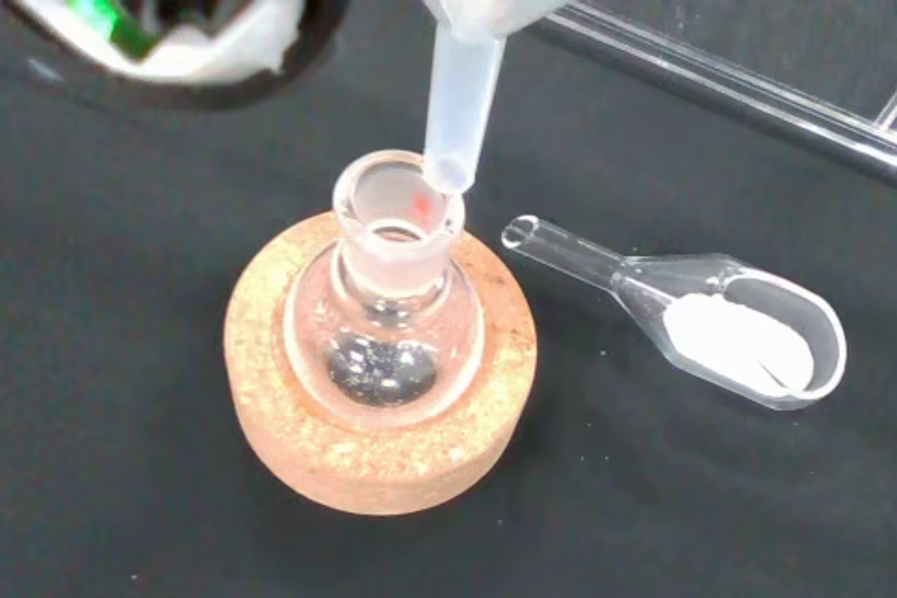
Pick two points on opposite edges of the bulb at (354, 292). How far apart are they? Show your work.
Actual size ≈ 4.5 cm
Edge pixels: (288, 301), (468, 279)
Size in pixels = √((468 − 288)² + (301 − 279)²) = 181 px
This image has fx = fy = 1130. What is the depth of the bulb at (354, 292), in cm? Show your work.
Depth = focal length × actual size / size in pixels = 1130 × 4.5 / 181 = 28.1 cm
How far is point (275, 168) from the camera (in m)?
0.334
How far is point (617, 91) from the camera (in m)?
0.370
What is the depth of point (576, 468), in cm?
32.0
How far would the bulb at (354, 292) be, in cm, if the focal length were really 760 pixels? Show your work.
Depth = focal length × actual size / size in pixels = 760 × 4.5 / 181 = 18.9 cm
